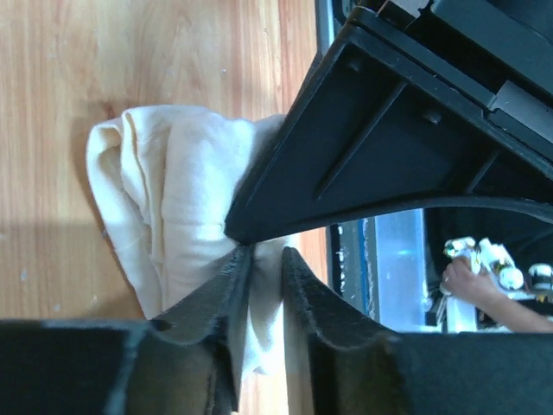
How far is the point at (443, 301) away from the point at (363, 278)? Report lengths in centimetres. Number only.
58.0
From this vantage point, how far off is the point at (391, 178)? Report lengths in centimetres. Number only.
12.6
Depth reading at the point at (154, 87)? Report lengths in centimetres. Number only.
14.8
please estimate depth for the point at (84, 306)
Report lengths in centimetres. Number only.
11.7
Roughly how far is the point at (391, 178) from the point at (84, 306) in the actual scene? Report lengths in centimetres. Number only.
10.8
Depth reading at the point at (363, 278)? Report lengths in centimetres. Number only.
39.4
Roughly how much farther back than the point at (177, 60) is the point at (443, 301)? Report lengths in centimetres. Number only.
71.0
